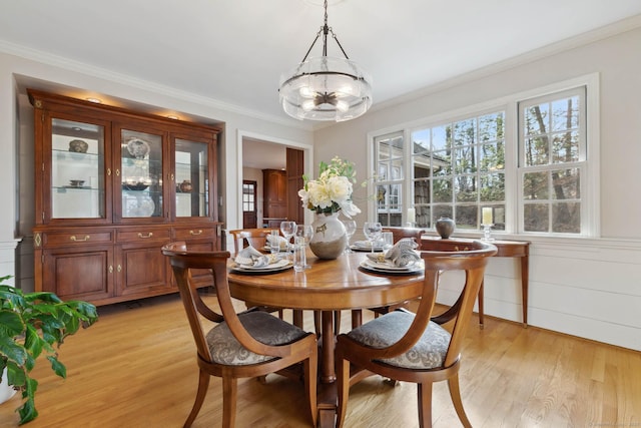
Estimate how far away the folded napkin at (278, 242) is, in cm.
194.5
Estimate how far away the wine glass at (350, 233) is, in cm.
189.8
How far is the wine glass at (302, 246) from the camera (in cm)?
168.7
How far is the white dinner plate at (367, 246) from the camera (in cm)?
220.7
